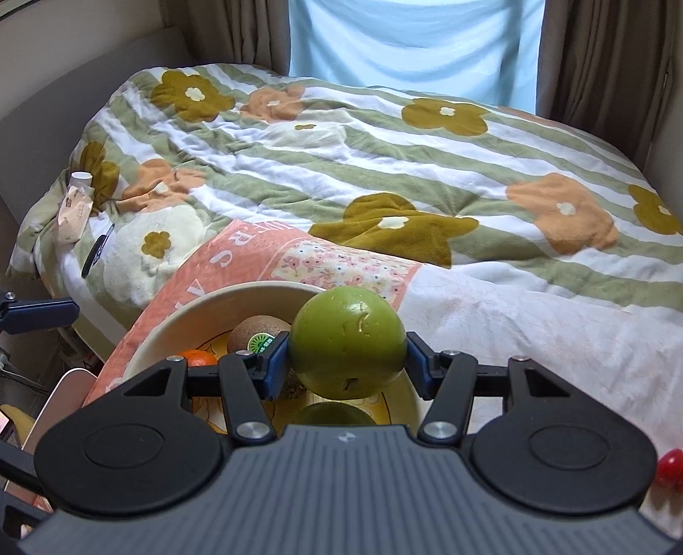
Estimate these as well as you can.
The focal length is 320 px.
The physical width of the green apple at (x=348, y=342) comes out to 4.6 cm.
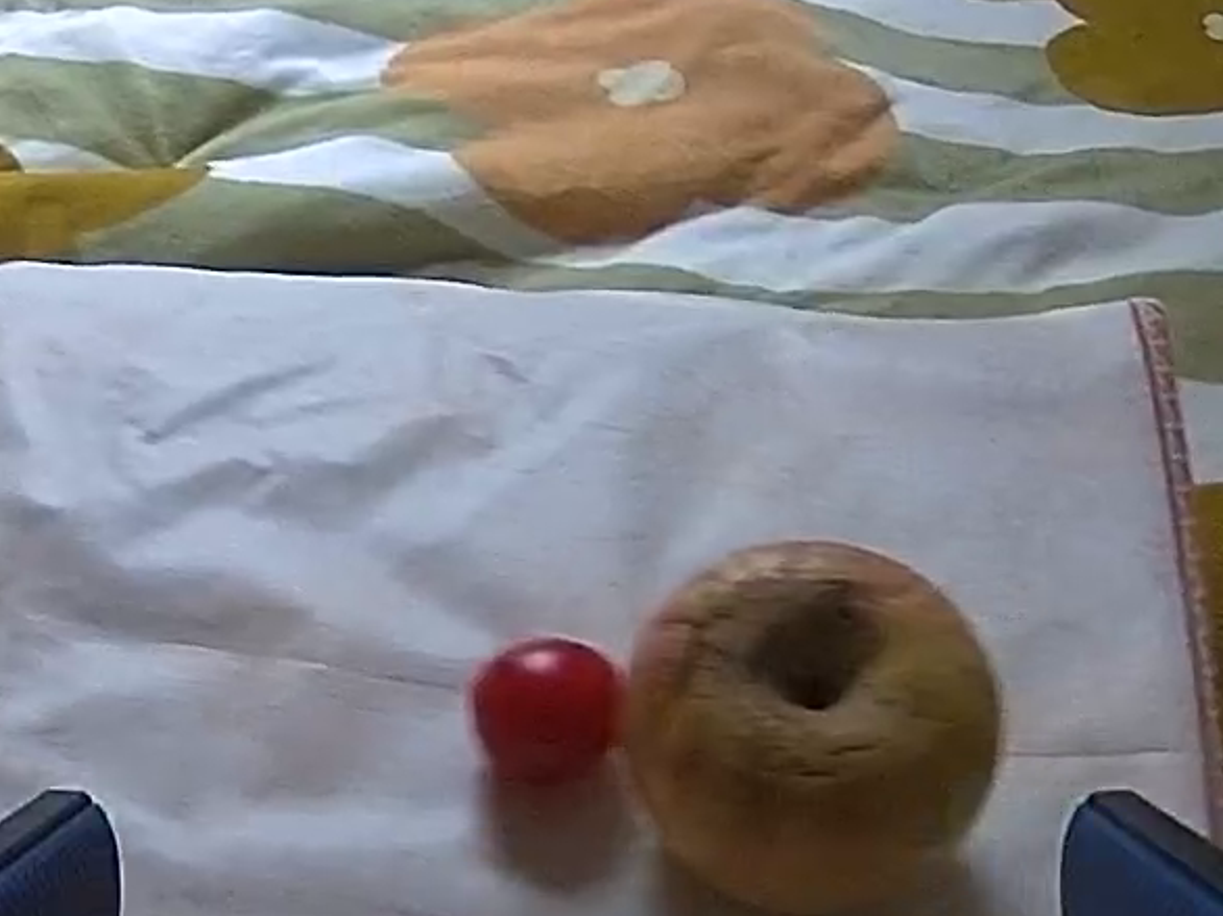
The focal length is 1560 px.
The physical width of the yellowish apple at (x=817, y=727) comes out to 6.9 cm.
